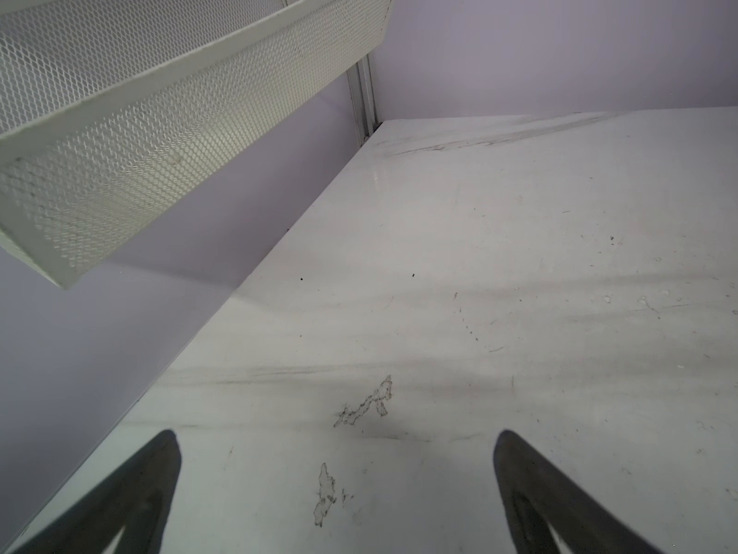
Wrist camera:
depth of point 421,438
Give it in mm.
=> Somewhere near 189 millimeters.
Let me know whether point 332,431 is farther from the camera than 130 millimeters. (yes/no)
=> yes
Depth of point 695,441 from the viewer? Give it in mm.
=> Around 170 millimeters.
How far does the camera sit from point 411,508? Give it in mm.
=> It's 168 millimeters away.
